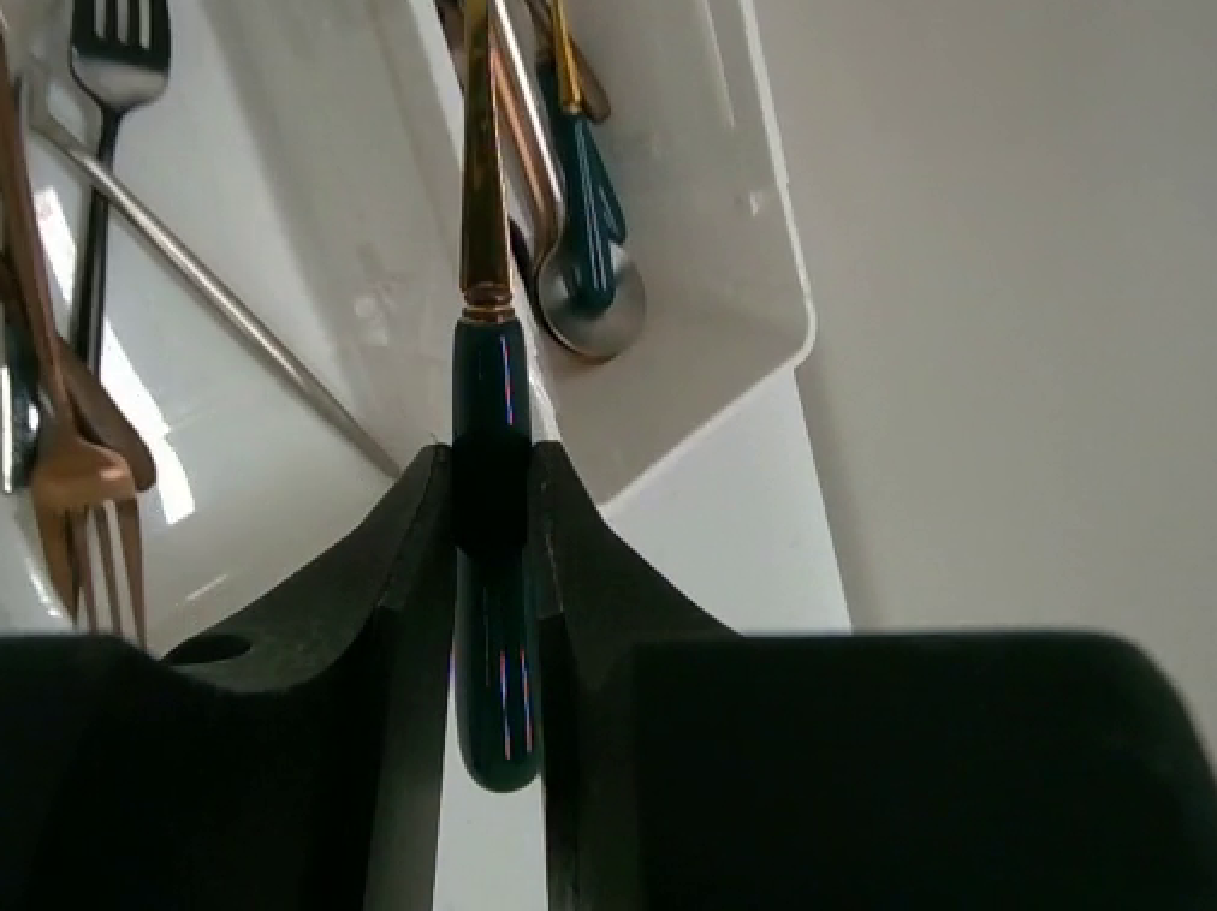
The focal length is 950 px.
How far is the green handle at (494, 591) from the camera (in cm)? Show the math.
Physical size ≈ 7.0 cm
Opposite edges: (485, 322), (501, 790)
Size in pixels = √((501 - 485)² + (790 - 322)²) = 468 px
Distance from the camera = focal length · physical size / size in pixels = 950 · 7.0 / 468 = 14.2 cm
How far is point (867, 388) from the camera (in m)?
0.50
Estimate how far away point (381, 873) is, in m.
0.07
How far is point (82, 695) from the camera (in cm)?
3.3
